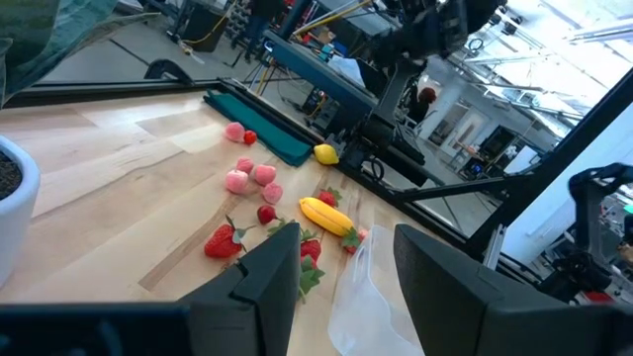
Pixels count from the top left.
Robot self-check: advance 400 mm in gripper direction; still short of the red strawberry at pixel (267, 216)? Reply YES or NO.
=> NO
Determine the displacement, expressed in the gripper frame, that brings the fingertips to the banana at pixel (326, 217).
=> The gripper should go 1 mm to the left, 132 mm down and 284 mm forward.
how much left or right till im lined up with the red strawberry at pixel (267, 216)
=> Should be 68 mm to the left.
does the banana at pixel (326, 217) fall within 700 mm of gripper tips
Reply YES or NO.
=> YES
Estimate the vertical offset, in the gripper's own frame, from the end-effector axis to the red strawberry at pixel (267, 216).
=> It's 102 mm down.
